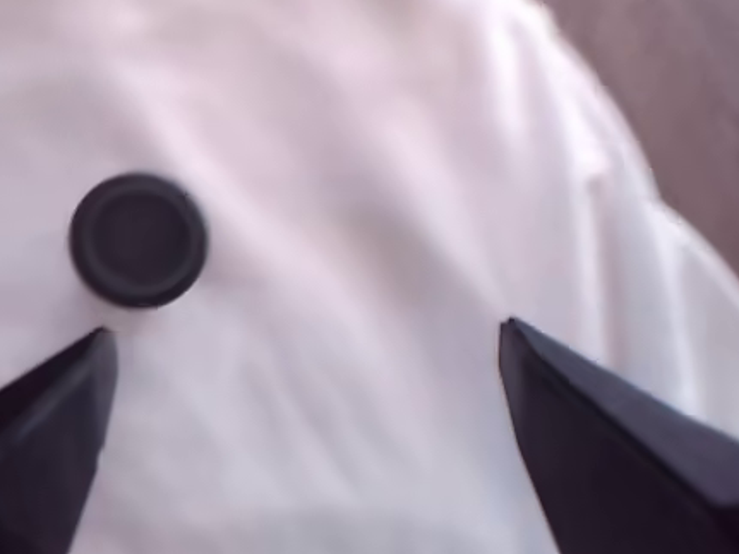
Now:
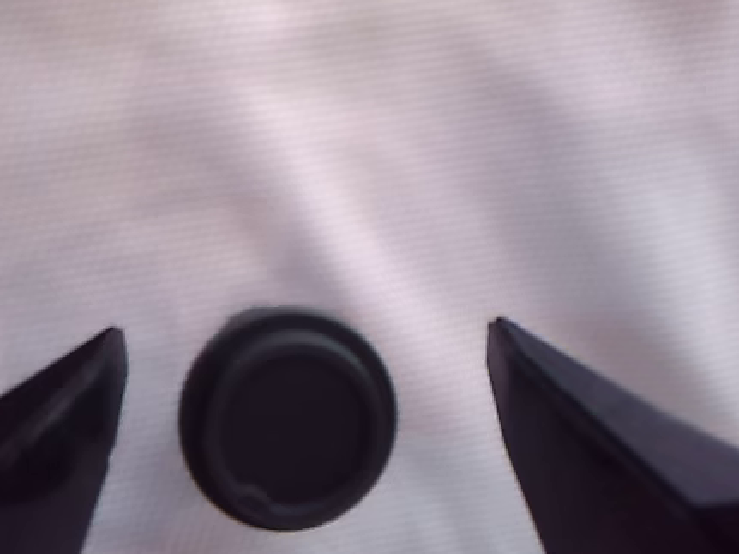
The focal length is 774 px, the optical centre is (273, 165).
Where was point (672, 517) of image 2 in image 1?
on the gripper
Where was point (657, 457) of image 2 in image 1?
on the gripper
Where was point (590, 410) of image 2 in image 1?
on the gripper
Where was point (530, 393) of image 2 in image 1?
on the gripper
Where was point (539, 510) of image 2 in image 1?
on the gripper
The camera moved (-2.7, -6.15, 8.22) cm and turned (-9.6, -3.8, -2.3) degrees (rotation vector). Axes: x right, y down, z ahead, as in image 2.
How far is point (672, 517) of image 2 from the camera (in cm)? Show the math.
Match in image 1: it moves with the camera, so can't triangulate
Estimated depth ≈ 7.8 cm
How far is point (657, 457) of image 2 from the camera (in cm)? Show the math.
Match in image 1: it moves with the camera, so can't triangulate
Estimated depth ≈ 8.4 cm
